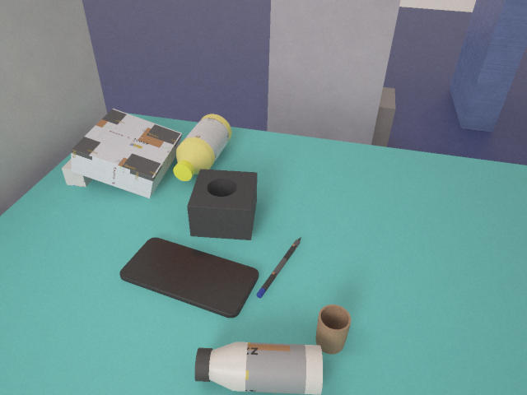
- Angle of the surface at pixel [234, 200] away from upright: 90 deg
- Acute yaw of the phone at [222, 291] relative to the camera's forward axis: 69 deg
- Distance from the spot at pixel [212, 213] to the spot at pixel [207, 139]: 170 mm
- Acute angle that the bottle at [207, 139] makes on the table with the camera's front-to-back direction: 14 deg
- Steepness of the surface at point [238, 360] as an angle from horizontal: 19 deg
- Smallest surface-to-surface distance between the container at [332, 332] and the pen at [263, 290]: 76 mm
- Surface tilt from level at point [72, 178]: 90 deg
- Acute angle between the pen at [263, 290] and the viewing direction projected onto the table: 28 deg
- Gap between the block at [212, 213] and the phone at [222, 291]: 25 mm
